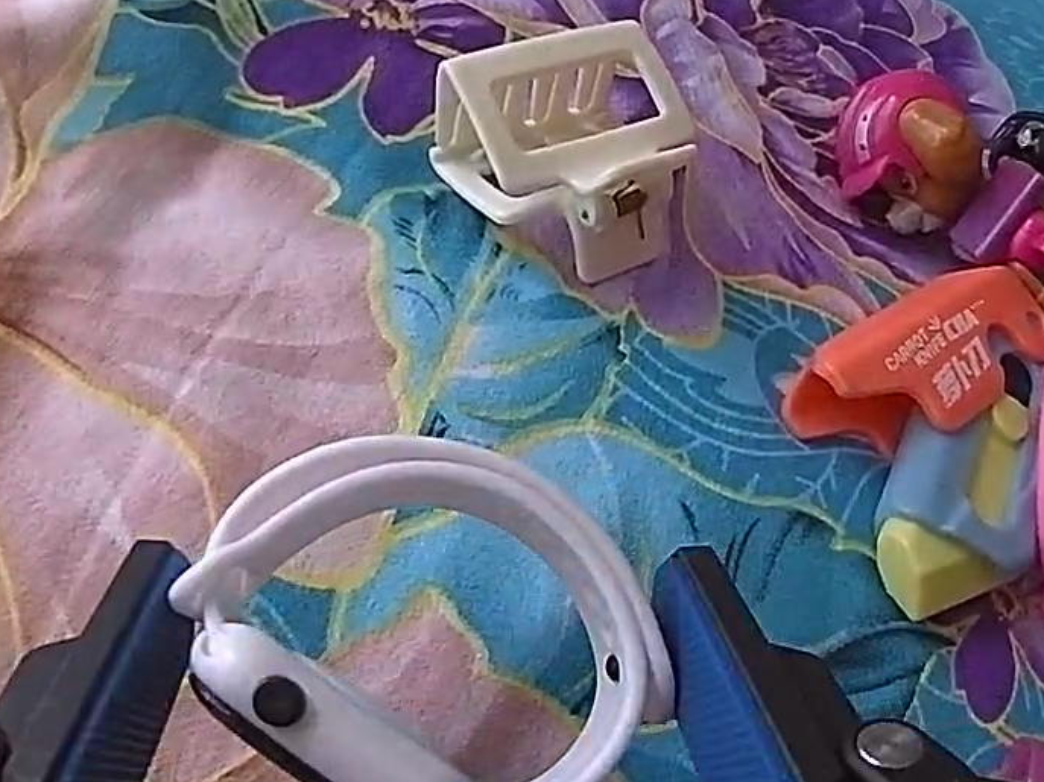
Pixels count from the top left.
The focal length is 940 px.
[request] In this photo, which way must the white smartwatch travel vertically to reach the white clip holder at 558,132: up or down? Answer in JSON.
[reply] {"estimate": "up"}
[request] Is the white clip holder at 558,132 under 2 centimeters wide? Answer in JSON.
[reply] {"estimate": false}
